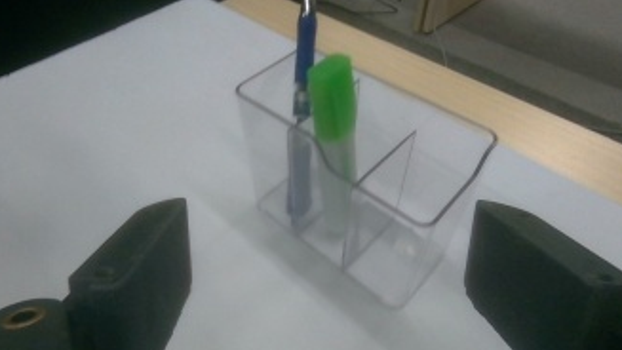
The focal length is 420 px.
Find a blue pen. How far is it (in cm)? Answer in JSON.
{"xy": [297, 200], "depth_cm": 25.3}
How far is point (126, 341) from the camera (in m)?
0.068
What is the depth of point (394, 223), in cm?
19.7
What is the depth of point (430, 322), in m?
0.244
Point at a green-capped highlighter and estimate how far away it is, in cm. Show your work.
Location: (331, 86)
Opposite edges: (327, 57), (348, 221)
Size in pixels = √((348 − 327)² + (221 − 57)²) = 165 px
Real size ≈ 8.5 cm
Distance from the camera = focal length × real size / size in pixels = 420 × 8.5 / 165 = 21.6 cm
